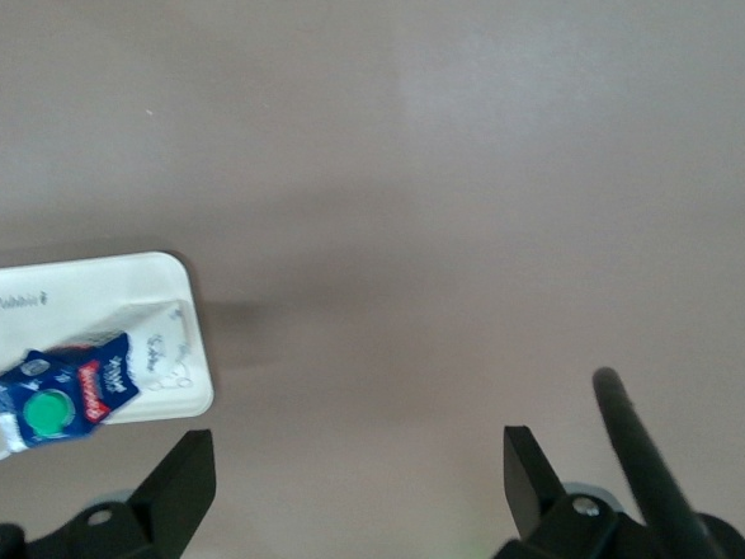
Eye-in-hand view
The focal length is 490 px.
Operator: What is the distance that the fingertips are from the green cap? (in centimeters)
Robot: I'd put it at 38.1 centimeters.
